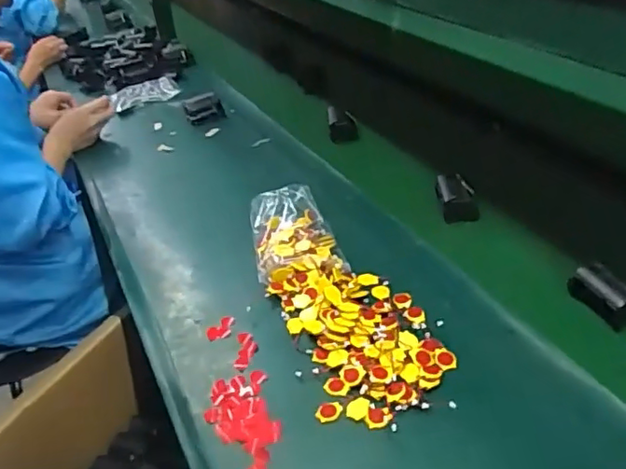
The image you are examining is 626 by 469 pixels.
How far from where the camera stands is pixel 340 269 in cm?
69.9

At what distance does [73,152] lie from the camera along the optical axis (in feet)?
3.66

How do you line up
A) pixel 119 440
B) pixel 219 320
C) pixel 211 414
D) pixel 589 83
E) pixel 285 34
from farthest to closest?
pixel 285 34 → pixel 589 83 → pixel 119 440 → pixel 219 320 → pixel 211 414

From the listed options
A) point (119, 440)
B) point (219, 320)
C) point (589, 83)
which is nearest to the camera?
point (219, 320)

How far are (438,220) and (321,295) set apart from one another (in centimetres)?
21.7

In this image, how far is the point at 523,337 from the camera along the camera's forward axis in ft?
1.92

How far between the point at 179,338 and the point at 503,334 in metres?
0.35

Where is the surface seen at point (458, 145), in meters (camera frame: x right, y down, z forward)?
(0.266, -0.162, 1.070)

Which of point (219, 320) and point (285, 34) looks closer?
point (219, 320)

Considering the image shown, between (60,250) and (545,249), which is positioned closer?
(545,249)

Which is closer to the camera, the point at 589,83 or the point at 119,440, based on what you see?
the point at 119,440

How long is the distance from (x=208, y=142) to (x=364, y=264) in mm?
470

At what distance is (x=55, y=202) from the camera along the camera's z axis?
901mm

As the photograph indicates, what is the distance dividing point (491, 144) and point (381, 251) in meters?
0.40

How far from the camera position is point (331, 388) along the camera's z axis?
563 mm

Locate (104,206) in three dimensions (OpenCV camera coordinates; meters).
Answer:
(-0.334, -0.045, 0.922)

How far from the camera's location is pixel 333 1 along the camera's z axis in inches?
78.02

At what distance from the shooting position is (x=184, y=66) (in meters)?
1.42

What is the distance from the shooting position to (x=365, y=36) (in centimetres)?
162.7

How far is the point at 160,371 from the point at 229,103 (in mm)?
725

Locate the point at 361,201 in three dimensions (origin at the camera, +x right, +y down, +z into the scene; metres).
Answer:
(0.070, -0.047, 0.845)

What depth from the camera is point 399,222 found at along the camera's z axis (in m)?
0.77

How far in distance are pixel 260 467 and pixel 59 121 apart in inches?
33.09
